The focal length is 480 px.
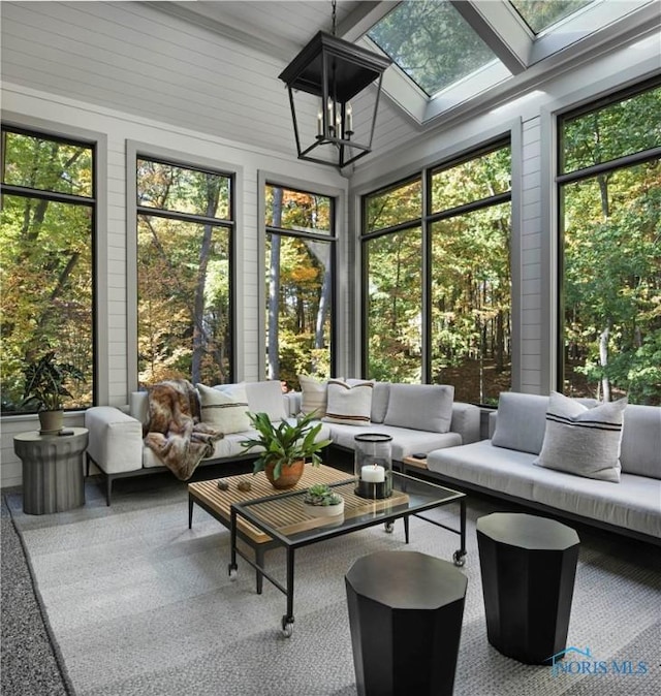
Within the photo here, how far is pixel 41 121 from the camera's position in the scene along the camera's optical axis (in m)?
4.17

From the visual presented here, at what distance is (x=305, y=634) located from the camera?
2059mm

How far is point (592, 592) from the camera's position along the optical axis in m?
2.40

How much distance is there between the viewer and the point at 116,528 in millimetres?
3293

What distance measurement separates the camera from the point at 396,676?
1.51 metres

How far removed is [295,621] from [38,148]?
4.39 m

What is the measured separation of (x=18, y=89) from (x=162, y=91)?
46.9 inches

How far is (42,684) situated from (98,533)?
1.53 meters

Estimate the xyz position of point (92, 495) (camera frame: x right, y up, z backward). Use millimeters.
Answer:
(-1980, -1224, -4012)

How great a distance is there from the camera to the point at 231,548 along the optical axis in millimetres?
2541

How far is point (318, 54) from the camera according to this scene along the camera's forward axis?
2.37 metres

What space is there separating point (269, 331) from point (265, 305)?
0.31m

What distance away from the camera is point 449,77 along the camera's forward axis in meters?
4.66

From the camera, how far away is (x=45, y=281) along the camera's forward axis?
426cm

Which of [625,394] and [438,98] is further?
[438,98]

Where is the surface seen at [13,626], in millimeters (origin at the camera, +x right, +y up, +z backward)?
(-1389, -1222, -2117)

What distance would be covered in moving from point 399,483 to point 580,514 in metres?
1.03

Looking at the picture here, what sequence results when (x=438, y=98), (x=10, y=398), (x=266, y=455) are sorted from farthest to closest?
(x=438, y=98), (x=10, y=398), (x=266, y=455)

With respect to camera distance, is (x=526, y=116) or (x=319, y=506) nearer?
(x=319, y=506)

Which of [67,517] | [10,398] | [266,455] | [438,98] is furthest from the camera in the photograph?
[438,98]

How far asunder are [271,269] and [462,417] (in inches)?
107

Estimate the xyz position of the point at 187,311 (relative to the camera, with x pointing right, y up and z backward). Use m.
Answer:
(-1.47, 0.38, -4.97)

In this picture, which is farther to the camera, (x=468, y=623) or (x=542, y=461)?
(x=542, y=461)
